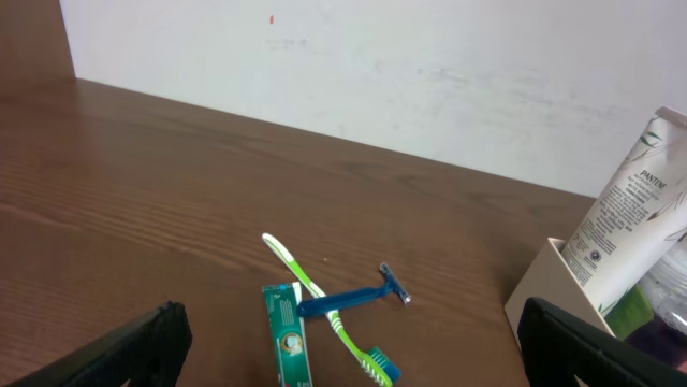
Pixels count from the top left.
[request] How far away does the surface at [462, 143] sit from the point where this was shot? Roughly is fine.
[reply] It's about 60 cm away.
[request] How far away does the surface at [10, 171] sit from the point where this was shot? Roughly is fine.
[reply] It's about 38 cm away.
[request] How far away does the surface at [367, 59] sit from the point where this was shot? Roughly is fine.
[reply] It's about 55 cm away.
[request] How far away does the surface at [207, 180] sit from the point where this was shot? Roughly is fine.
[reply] It's about 44 cm away.
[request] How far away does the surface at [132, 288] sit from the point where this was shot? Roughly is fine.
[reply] It's about 28 cm away.
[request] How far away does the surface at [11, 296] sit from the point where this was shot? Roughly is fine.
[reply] It's about 26 cm away.
